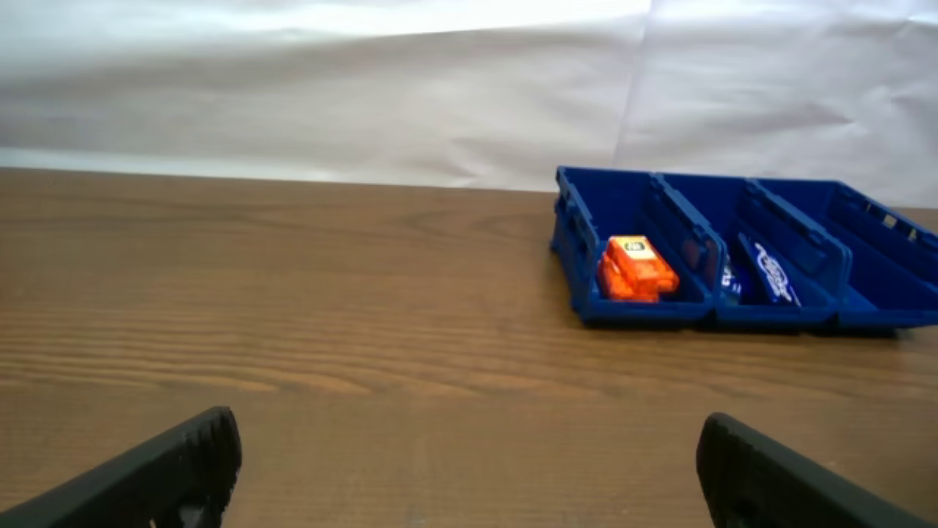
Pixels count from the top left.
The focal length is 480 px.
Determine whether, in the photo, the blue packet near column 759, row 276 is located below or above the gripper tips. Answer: above
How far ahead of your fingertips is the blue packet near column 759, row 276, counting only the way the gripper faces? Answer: 29.6 cm
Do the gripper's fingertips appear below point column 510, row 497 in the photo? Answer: no
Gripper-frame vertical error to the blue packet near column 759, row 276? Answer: down 11.2 cm
